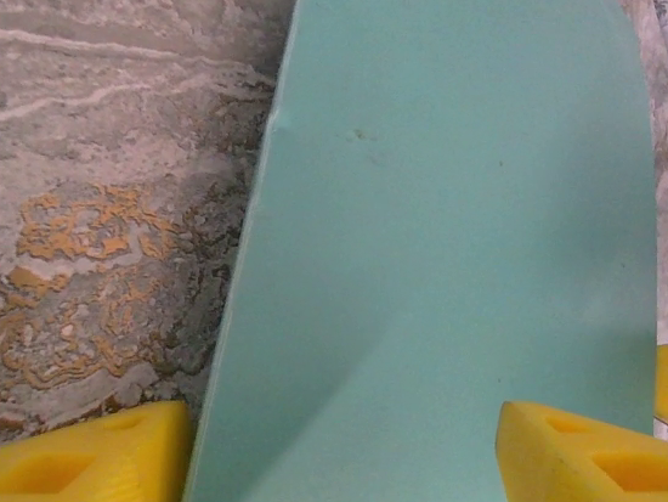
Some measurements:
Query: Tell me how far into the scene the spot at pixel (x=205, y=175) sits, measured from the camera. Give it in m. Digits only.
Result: 0.110
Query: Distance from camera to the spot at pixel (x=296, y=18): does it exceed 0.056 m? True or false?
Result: true
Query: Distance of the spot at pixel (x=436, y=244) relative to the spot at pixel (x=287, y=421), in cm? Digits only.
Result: 7.1
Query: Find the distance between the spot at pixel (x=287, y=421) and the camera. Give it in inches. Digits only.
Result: 4.3
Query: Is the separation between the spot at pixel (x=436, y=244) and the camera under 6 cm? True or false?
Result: false
